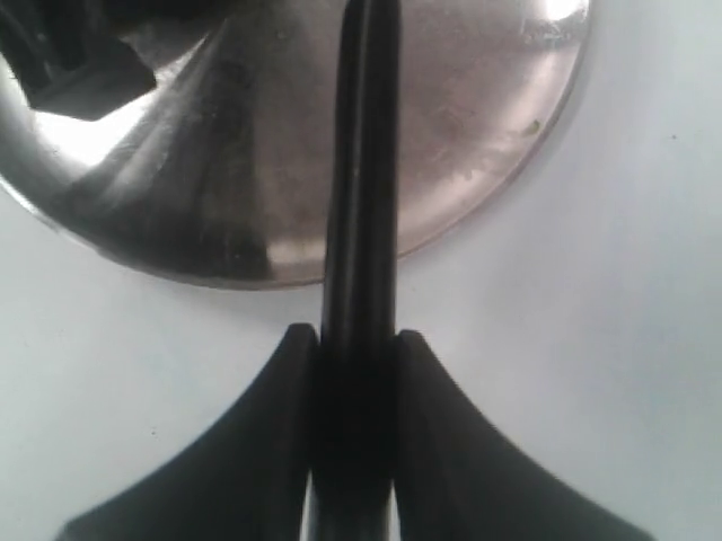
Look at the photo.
Does this frame include the plate?
yes
Give a pixel on the white table, and its distance along the optical axis in cm.
[608, 339], 21.4 cm
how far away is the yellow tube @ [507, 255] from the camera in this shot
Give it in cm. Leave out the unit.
no yellow tube in view
What's the camera depth reading for pixel [675, 18], in cm? Leave out the unit.
23.0
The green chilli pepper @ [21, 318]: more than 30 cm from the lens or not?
can't see any green chilli pepper
